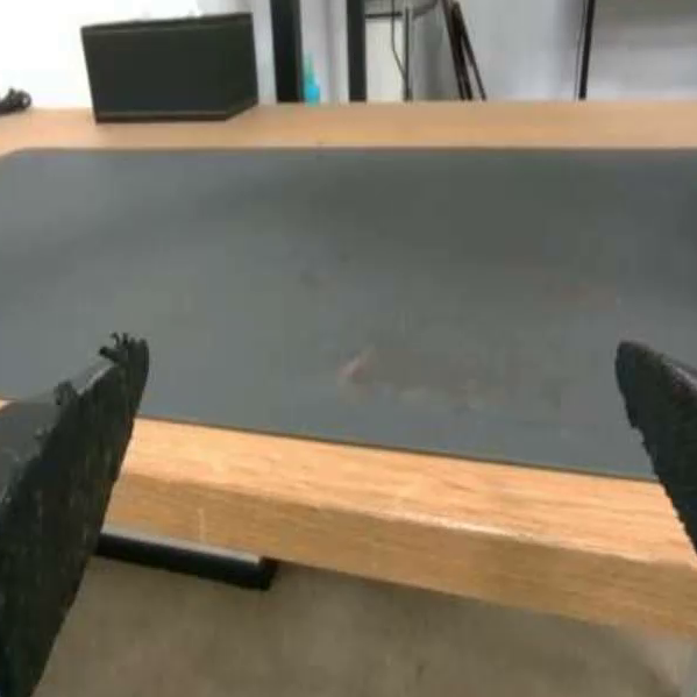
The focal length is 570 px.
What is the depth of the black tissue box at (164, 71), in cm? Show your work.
True size ≈ 22.2 cm
Edges: (89, 77), (255, 64)
Apparent size = sqrt((255 - 89)^2 + (77 - 64)^2) = 167 px
Depth = focal length * true size / apparent size = 570 * 22.2 / 167 = 75.8 cm
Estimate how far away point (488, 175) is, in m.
0.500
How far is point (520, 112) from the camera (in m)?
0.693
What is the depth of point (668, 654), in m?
1.080
